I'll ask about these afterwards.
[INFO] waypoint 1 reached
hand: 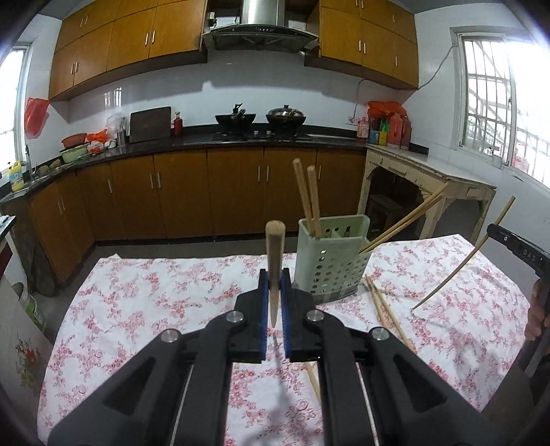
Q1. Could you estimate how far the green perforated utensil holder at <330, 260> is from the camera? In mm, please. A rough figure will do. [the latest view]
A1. 314 millimetres

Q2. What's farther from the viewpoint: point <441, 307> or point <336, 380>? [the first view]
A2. point <441, 307>

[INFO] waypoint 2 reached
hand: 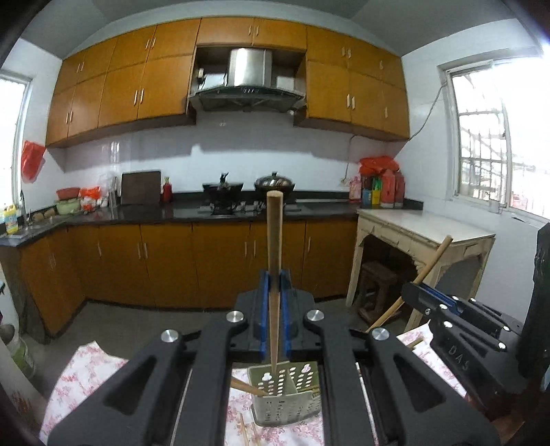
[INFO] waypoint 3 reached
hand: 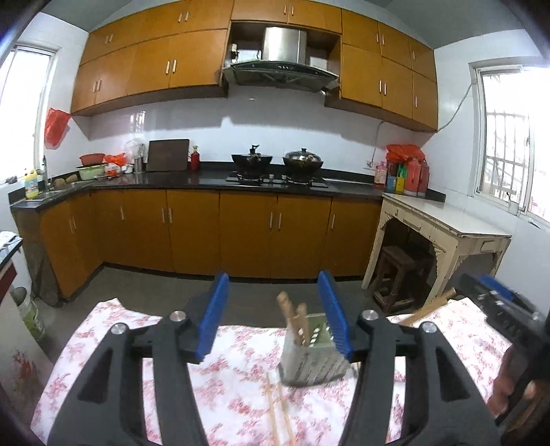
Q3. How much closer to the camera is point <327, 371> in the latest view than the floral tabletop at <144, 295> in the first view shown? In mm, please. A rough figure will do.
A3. 50 millimetres

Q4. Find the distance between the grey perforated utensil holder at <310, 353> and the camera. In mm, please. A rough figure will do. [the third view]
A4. 257 millimetres

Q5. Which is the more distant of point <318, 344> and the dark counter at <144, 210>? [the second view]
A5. the dark counter at <144, 210>

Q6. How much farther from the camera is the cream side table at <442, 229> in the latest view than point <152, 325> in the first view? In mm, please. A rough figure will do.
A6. 510 millimetres

